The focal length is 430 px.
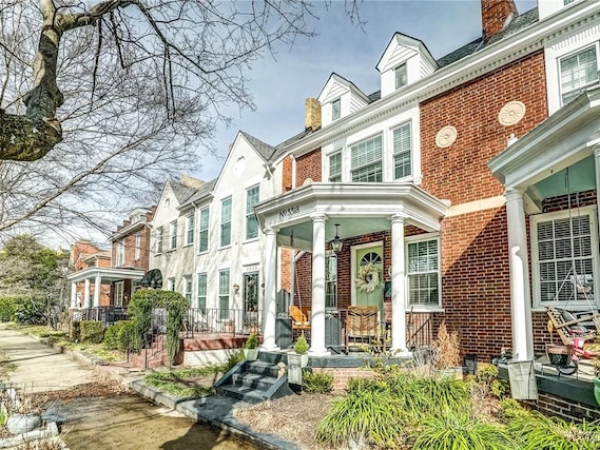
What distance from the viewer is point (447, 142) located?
9.70 metres

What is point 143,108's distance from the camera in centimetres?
967

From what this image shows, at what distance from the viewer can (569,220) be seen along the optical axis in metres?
7.42

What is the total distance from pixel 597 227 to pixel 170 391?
859cm

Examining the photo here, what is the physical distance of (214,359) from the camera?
42.1 ft

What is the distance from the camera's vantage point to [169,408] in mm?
8040

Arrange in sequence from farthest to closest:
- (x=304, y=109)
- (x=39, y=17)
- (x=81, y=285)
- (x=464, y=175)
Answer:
(x=81, y=285) > (x=304, y=109) > (x=464, y=175) > (x=39, y=17)

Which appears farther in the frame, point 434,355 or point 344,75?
point 344,75

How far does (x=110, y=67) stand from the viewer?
793cm

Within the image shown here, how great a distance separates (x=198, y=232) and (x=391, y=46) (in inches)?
457

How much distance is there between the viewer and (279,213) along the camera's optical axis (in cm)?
970

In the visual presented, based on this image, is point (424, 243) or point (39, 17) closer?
point (39, 17)

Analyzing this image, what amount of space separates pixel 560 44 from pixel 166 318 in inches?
475

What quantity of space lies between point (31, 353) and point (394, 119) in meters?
15.7

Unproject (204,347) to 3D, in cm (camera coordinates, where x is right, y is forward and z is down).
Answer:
(-285, 1278, 364)

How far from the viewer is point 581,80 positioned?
7745mm

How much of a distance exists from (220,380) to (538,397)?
227 inches

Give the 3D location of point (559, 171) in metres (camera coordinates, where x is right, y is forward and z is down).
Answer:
(3.91, 6.34, -0.81)

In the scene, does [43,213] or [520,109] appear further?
[43,213]

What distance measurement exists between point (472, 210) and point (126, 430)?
300 inches

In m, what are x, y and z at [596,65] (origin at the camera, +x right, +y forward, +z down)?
(5.38, 7.62, -2.89)

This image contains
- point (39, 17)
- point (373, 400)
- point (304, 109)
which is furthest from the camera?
point (304, 109)

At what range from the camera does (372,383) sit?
634 centimetres
